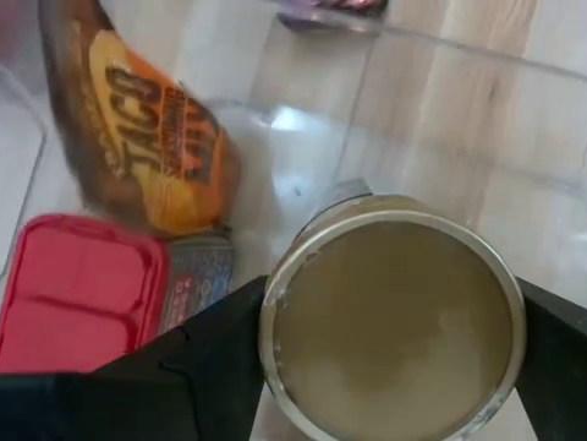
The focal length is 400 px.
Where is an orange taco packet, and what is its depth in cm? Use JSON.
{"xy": [155, 136], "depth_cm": 13.3}
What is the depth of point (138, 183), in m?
0.121
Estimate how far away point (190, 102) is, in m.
0.151
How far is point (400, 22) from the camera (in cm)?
20.8
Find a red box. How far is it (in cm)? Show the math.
Position in the image: (75, 288)
Opposite edges: (6, 286), (158, 323)
Size in the image = sqrt((158 - 6)^2 + (323 - 286)^2) = 156 px
Physical size ≈ 4.5 cm
Depth = focal length * physical size / size in the image = 400 * 4.5 / 156 = 11.5 cm
